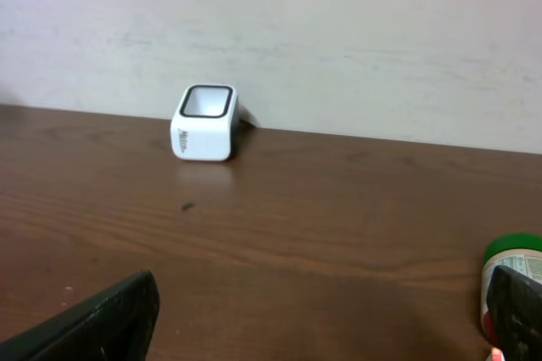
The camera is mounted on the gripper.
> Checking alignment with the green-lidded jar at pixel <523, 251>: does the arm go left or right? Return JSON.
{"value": "right"}
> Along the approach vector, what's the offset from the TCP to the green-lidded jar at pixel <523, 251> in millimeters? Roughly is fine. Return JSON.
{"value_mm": 149}
